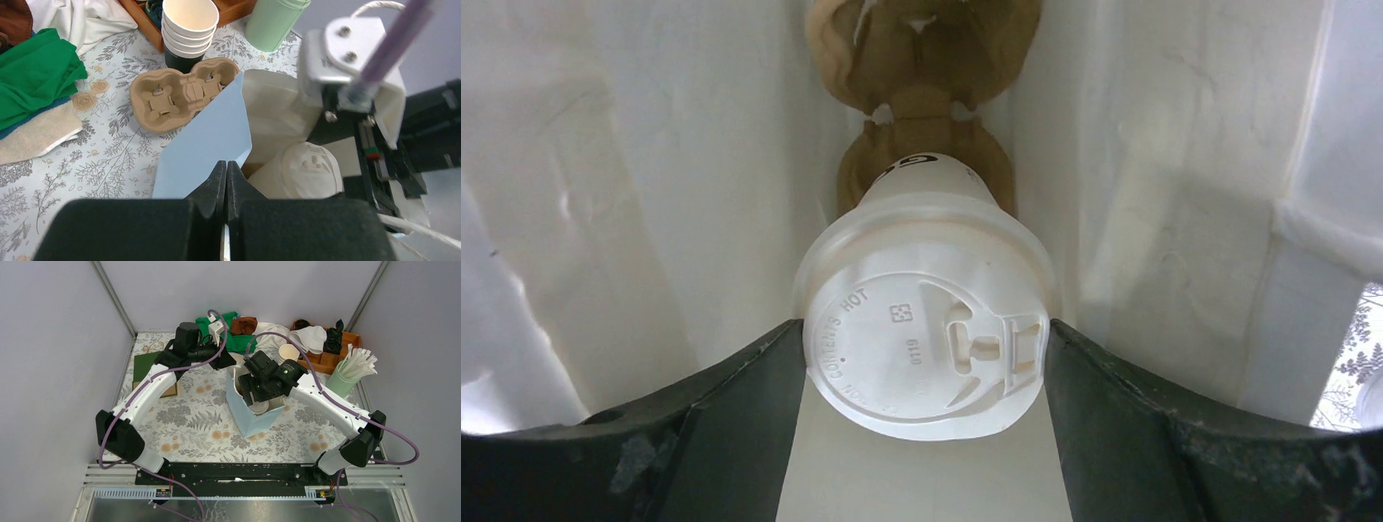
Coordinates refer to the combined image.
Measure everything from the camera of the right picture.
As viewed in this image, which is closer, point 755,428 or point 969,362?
point 755,428

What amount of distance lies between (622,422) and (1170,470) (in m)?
0.080

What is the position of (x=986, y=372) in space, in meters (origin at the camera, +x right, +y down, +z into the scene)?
(0.018, 0.032, 0.141)

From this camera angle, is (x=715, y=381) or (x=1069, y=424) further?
(x=1069, y=424)

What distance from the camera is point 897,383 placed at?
0.144m

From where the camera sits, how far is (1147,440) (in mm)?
75

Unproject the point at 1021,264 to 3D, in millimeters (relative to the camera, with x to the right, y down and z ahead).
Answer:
(27, 0, 135)

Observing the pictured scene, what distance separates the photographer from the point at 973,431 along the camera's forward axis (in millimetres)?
149

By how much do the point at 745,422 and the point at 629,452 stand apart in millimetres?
38

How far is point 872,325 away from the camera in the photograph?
13.7 centimetres

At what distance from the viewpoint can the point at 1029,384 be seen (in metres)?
0.142

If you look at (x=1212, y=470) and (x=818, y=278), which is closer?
(x=1212, y=470)

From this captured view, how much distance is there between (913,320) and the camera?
13.6 centimetres

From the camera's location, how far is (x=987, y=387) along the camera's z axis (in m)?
0.143

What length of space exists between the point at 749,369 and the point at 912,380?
5.7 cm

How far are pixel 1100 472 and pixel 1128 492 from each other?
0.044ft

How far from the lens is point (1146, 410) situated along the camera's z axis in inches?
3.00
